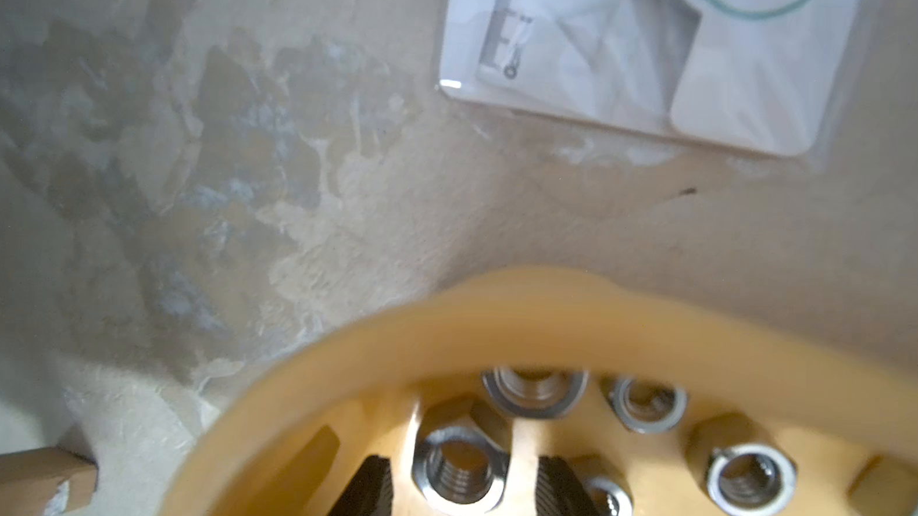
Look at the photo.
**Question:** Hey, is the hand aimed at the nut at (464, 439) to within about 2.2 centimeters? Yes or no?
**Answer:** yes

